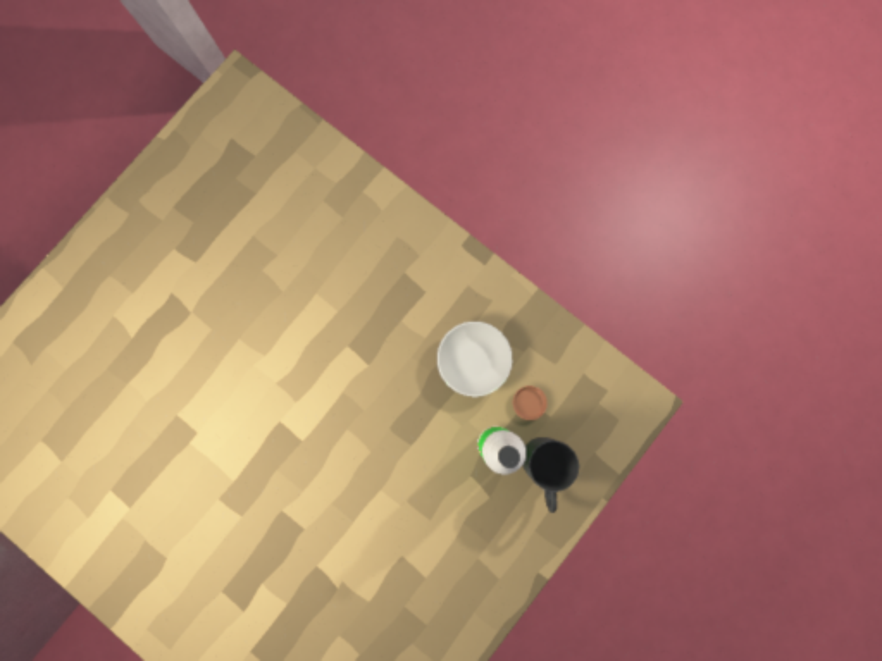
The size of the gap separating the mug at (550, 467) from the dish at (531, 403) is 3.0 centimeters.
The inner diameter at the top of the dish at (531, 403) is 5.5 centimeters.
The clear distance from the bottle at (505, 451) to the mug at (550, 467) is 1.4 centimeters.
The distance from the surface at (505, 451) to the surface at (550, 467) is 21.4 centimeters.
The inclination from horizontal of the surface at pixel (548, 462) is 0°.
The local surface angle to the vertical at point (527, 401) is 89°.
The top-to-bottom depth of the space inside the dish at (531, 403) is 0.7 centimeters.
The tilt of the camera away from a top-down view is 6°.
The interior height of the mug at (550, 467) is 9.0 centimeters.
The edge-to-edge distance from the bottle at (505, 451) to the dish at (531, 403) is 3.1 centimeters.
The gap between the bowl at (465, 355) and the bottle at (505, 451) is 5.5 centimeters.
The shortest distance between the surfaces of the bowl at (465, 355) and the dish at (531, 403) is 3.4 centimeters.
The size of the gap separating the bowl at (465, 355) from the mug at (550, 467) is 10.3 centimeters.
